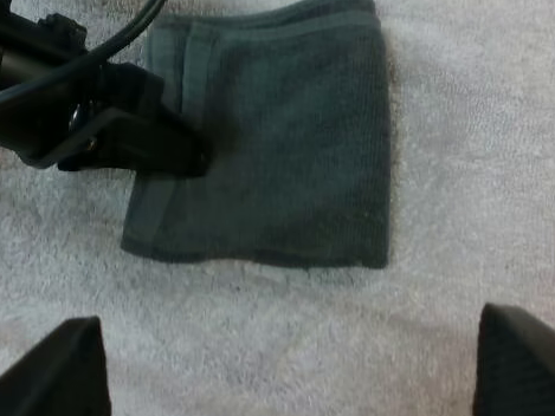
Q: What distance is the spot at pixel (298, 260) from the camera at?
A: Somewhere near 38.6 centimetres.
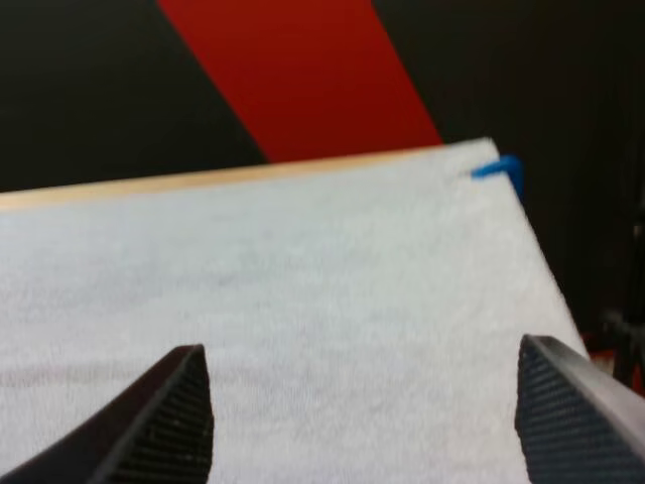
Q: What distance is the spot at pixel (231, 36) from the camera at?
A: Somewhere near 85.2 centimetres.
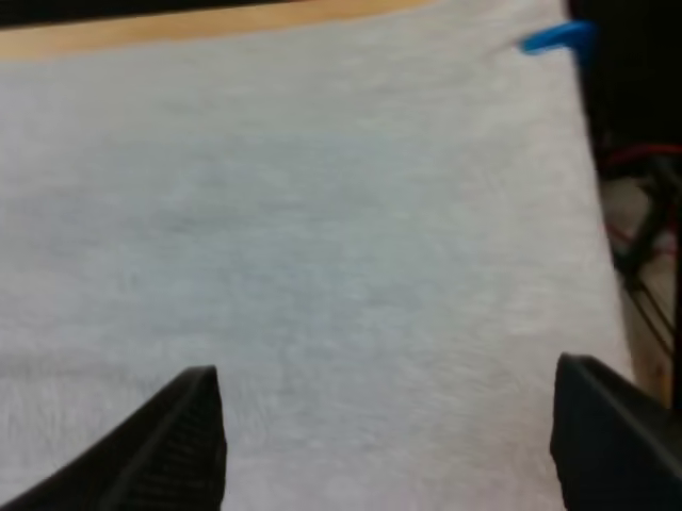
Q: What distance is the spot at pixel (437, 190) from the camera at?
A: Somewhere near 44.7 centimetres.
